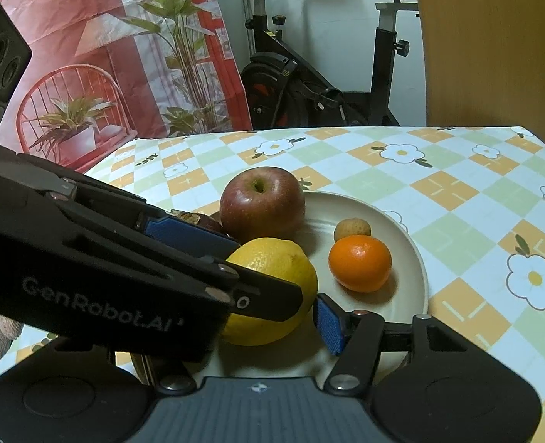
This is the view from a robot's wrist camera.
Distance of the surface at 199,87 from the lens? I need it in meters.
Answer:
1.03 meters
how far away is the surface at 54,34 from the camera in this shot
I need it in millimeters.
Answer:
578 millimeters
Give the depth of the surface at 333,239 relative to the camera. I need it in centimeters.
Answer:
21 centimeters
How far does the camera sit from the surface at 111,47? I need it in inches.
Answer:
29 inches
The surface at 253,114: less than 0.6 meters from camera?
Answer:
no
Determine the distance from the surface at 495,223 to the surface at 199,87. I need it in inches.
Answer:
43 inches
